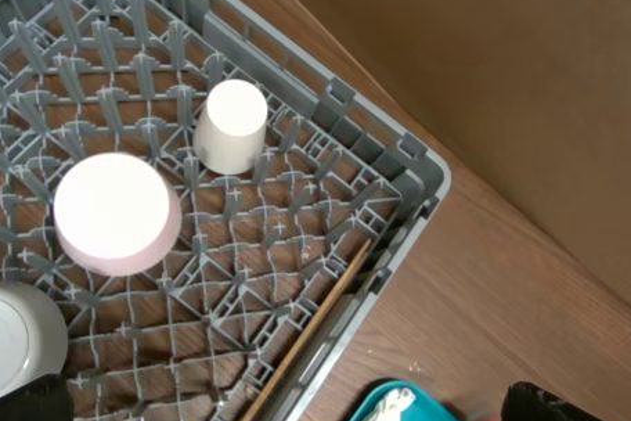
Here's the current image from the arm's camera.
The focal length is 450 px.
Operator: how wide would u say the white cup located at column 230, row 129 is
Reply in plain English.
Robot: About 2.5 inches, judging by the image.
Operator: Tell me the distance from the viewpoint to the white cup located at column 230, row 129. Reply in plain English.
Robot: 16.4 inches from the camera.
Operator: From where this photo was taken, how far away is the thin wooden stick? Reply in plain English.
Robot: 19.2 inches or so.
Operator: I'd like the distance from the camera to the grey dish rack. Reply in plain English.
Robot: Approximately 18.9 inches.
